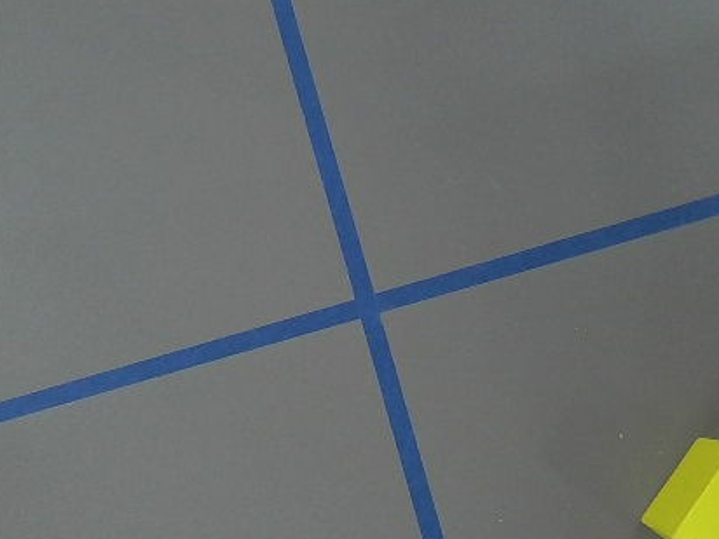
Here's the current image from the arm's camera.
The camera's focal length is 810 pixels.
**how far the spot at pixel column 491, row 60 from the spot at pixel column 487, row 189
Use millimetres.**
around 66 millimetres

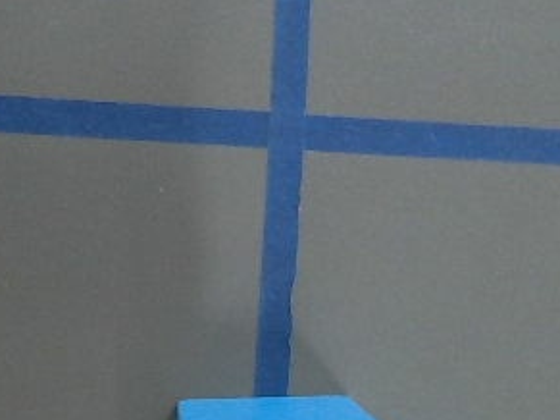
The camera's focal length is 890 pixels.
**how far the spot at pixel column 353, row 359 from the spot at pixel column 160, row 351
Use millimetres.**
around 54 millimetres

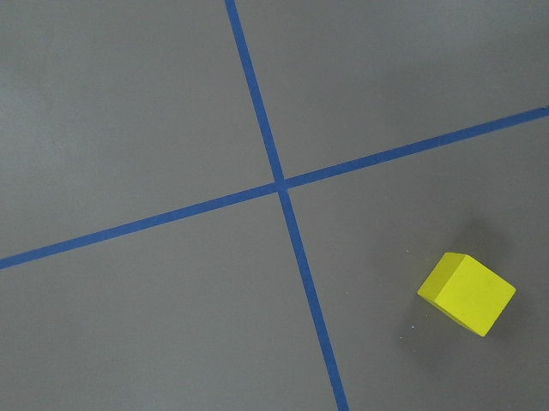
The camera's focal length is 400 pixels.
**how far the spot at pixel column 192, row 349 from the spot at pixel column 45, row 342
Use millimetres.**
around 148 millimetres

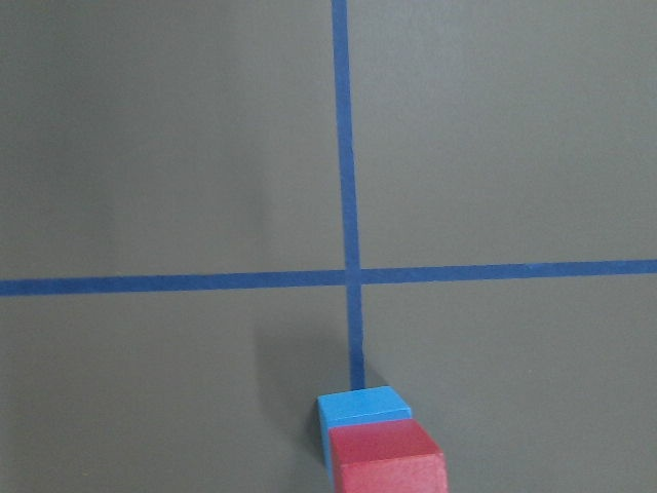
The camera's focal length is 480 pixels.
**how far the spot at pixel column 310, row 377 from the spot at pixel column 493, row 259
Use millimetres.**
around 128 millimetres

